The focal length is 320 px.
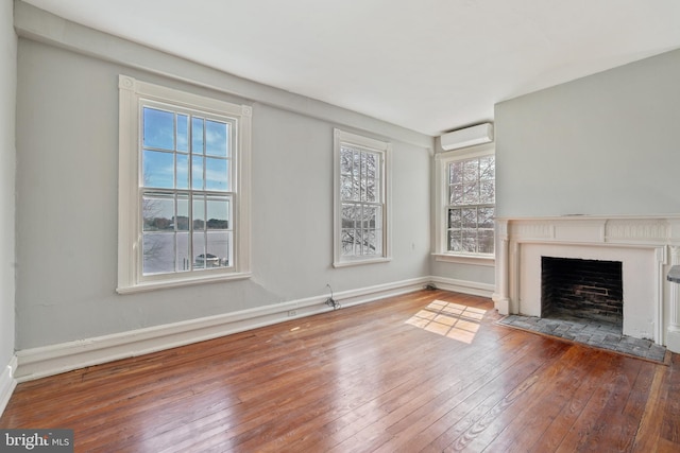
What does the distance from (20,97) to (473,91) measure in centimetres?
429

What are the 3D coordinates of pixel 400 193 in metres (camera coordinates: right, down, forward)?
(0.99, -0.55, 5.27)

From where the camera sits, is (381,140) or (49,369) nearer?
(49,369)

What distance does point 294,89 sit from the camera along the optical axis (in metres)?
3.74

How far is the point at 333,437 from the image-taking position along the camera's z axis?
5.69 feet

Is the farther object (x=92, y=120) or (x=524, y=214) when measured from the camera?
(x=524, y=214)

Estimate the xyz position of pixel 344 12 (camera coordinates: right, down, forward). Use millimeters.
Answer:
(36, -1623, 2404)

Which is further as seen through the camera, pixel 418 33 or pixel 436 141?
pixel 436 141

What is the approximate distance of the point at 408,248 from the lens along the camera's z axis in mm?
5395

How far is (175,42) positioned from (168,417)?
2941mm

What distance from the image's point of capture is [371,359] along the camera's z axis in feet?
9.05

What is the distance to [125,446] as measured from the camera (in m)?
1.67

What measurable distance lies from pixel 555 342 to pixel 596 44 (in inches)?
110

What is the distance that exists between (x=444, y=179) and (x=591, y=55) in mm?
2847

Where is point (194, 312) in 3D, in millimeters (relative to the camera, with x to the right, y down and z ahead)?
(-1435, 851, 3145)

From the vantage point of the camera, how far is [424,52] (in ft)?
9.70

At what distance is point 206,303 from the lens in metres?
3.22

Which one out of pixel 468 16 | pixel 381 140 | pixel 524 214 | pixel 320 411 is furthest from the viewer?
pixel 381 140

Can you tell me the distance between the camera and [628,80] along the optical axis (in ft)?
10.6

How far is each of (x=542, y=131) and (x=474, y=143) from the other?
1278 mm

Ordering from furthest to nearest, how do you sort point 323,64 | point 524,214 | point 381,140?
point 381,140 → point 524,214 → point 323,64

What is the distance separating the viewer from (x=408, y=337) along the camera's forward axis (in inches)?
129

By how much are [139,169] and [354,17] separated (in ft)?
7.41
